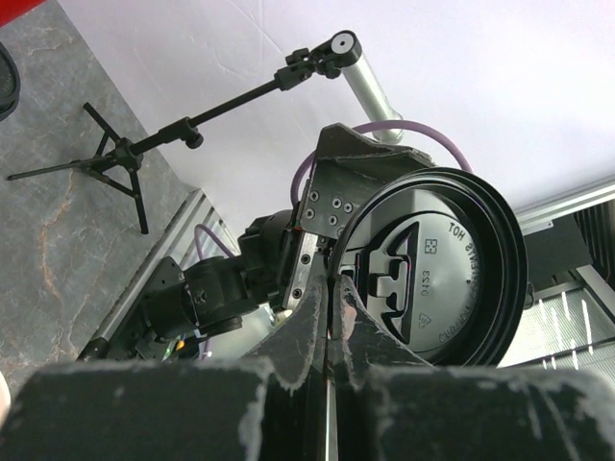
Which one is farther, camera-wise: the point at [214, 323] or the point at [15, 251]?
It's the point at [214, 323].

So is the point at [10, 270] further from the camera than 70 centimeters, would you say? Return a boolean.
false

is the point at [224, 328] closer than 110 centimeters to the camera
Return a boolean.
true

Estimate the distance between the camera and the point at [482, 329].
About 16.8 centimeters.

